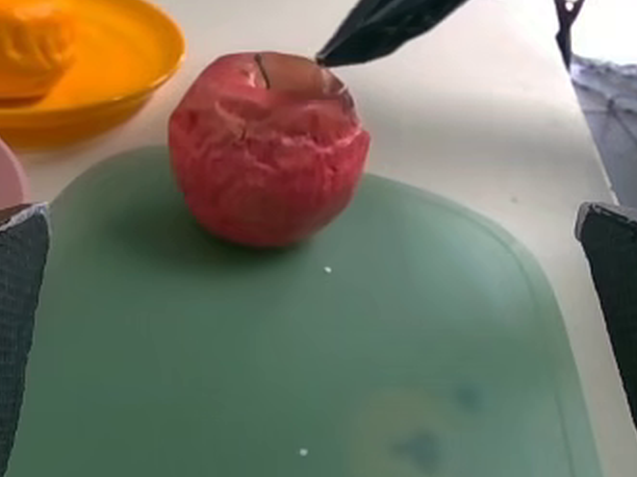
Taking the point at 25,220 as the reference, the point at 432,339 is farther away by 19.8 centimetres.
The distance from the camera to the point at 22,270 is 8.6 centimetres.
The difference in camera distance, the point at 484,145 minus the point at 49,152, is 8.9 centimetres.
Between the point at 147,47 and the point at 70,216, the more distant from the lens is the point at 147,47.
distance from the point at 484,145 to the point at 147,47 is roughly 20.2 centimetres
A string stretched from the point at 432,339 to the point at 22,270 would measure 21.5 centimetres.
